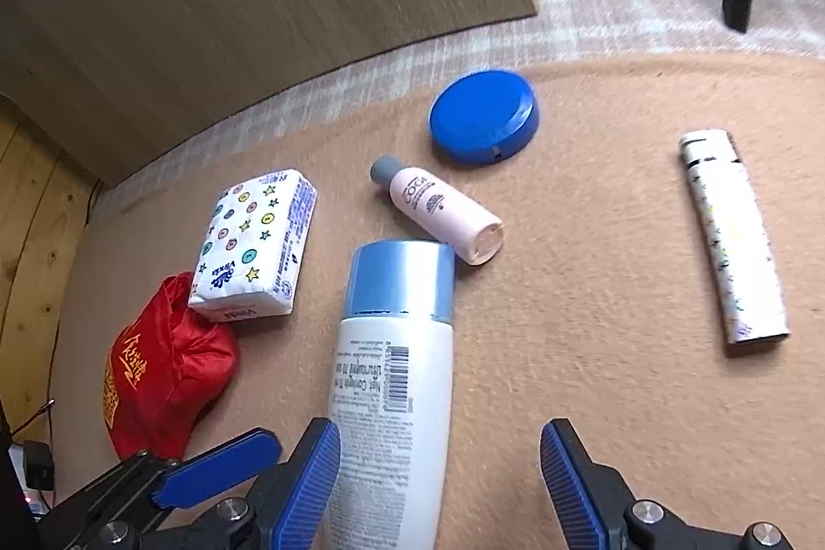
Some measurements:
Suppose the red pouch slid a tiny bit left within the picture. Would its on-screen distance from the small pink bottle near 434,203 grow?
yes
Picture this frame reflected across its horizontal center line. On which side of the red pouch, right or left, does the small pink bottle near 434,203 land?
right
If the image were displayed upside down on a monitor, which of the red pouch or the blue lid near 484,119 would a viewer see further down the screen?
the blue lid
